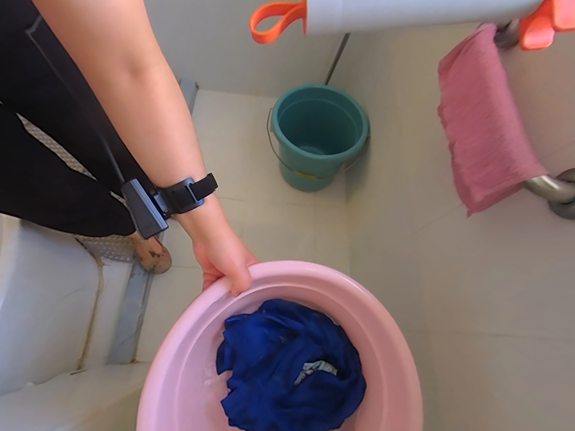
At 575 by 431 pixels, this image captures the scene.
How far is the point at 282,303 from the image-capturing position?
0.444 m

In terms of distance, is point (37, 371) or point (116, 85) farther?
point (37, 371)

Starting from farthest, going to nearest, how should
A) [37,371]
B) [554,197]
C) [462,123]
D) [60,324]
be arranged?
[60,324], [37,371], [462,123], [554,197]

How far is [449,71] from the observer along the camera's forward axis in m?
0.426

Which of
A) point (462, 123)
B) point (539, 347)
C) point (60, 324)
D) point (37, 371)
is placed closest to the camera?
point (539, 347)

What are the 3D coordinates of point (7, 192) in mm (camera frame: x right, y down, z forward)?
(-546, -45, 524)

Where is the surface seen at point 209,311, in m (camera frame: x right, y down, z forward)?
(-0.101, 0.124, 0.349)

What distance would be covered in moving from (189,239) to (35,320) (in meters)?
0.465

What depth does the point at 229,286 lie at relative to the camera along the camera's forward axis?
34.8 cm

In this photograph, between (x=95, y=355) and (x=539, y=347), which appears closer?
(x=539, y=347)

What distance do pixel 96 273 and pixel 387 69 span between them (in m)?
1.192

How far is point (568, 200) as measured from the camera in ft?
0.965

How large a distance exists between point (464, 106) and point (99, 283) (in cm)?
115.3

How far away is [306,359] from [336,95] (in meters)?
0.982

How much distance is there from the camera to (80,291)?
0.869 meters

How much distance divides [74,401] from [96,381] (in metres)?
0.101

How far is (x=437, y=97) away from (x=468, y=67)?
21.6 centimetres

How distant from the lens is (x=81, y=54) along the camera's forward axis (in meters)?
0.232

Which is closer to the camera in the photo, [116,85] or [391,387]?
[116,85]

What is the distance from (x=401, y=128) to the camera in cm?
78.6

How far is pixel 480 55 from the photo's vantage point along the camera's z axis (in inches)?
14.13

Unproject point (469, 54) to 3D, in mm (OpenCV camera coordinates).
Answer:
(255, -226, 377)

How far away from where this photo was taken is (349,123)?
104.8cm
